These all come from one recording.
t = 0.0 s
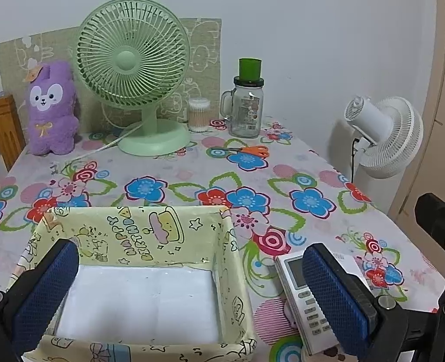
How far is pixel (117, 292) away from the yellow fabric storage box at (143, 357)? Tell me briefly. Around 147mm.
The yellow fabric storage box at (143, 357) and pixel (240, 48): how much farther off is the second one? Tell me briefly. 522mm farther.
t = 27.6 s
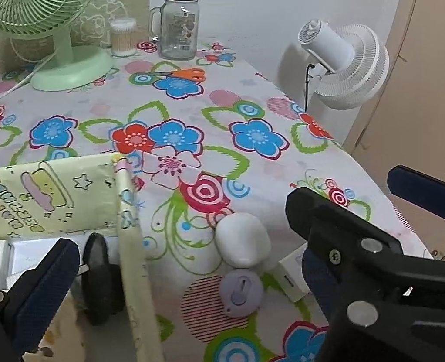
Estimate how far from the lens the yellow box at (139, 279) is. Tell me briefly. About 122mm.
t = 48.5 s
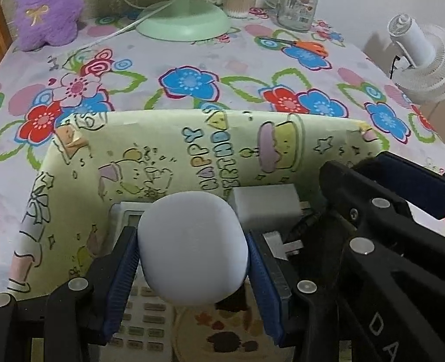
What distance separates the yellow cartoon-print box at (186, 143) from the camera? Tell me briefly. Close to 151mm.
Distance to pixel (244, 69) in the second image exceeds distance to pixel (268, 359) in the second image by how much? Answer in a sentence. My estimate is 325mm.
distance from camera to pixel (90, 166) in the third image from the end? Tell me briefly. Roughly 505mm.
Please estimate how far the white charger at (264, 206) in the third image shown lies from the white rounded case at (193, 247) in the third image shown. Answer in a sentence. It's about 79mm.
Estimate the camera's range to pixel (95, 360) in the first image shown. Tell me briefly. Estimated at 136mm.
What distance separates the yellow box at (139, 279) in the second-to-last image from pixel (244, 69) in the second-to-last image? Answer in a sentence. It comes to 480mm.
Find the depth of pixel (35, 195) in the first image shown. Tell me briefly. About 408mm.
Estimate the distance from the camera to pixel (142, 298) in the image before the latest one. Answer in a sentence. The camera is 116mm from pixel (142, 298) in the image before the latest one.
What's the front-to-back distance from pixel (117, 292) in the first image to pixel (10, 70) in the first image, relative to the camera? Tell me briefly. 207mm, approximately.
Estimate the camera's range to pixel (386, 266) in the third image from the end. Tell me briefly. 322mm from the camera.
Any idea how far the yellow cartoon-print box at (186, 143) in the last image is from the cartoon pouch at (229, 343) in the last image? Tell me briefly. About 120mm apart.
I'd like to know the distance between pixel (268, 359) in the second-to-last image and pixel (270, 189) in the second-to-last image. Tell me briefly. roughly 182mm
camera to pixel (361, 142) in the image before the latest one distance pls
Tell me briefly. Around 1279mm.
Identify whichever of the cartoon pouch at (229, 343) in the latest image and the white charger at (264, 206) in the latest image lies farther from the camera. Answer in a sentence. The white charger is the farther one.
